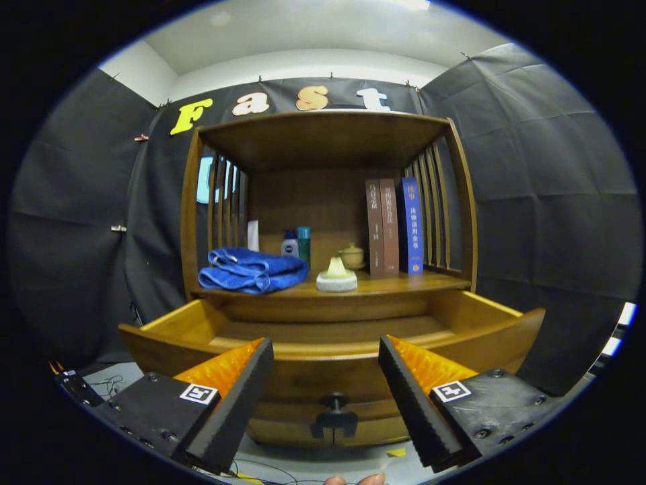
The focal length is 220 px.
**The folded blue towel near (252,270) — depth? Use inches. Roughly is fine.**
Around 15 in

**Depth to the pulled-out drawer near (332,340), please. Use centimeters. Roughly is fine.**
Around 37 cm

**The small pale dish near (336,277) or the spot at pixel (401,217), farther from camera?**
The spot at pixel (401,217)

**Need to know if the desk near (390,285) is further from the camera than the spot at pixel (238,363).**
Yep

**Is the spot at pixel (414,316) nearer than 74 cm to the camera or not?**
Yep

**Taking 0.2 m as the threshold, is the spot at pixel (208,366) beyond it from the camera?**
Nope

